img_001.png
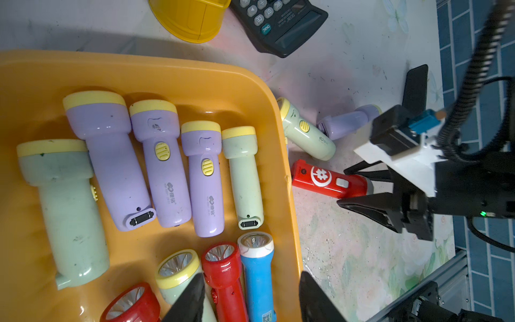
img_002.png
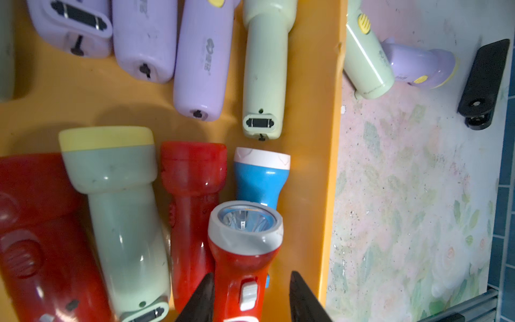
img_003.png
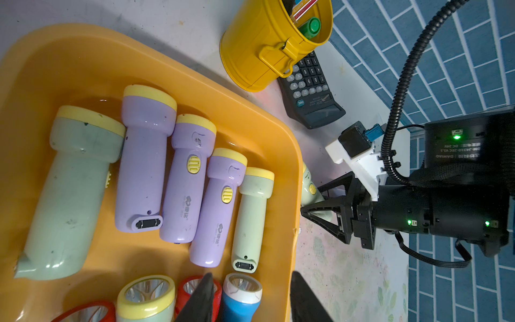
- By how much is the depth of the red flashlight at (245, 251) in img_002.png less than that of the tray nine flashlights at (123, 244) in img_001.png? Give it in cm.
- 10.4 cm
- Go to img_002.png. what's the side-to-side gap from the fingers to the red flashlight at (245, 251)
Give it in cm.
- 0.3 cm left
